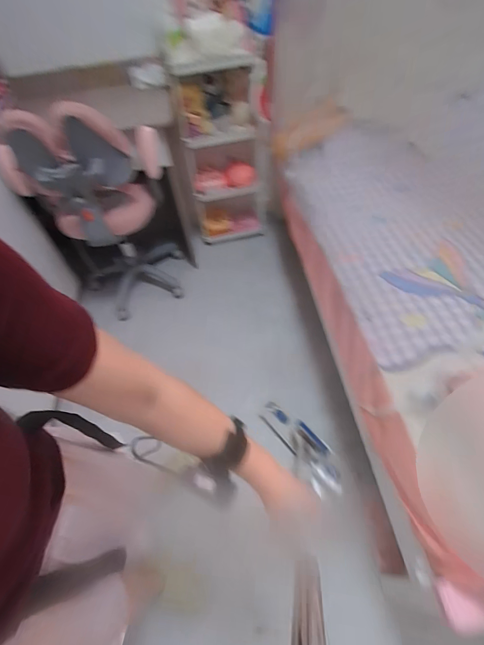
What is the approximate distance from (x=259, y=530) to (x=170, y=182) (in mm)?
1463

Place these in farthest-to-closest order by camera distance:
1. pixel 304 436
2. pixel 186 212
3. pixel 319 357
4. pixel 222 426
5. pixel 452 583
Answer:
pixel 186 212 → pixel 319 357 → pixel 304 436 → pixel 452 583 → pixel 222 426

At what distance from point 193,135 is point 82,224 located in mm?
679

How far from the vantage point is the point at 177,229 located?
1.754 m

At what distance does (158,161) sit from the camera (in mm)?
1375

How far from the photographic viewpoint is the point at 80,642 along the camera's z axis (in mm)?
419

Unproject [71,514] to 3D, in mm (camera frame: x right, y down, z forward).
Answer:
(-213, 239, 414)

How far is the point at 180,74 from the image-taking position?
1364 millimetres

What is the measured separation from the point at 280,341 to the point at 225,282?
1.534ft

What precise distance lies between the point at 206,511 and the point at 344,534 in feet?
1.491

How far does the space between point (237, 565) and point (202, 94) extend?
71.06 inches

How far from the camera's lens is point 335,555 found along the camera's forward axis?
41.35 inches

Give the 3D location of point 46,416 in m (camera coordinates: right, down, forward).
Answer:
(-0.259, 0.124, 0.440)

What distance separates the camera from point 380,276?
105.8cm

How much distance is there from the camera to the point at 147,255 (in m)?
1.760

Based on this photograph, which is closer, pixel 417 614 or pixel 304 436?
pixel 417 614

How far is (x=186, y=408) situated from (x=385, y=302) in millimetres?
802

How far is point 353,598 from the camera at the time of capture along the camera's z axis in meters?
0.962

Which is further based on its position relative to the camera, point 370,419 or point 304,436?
point 304,436

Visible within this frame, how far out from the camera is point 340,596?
3.200 ft

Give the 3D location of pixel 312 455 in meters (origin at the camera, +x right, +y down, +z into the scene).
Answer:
(0.262, 0.497, 1.241)

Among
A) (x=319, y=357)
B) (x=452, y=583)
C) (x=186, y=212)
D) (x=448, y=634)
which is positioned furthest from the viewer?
(x=186, y=212)

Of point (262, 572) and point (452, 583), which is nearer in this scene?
point (452, 583)
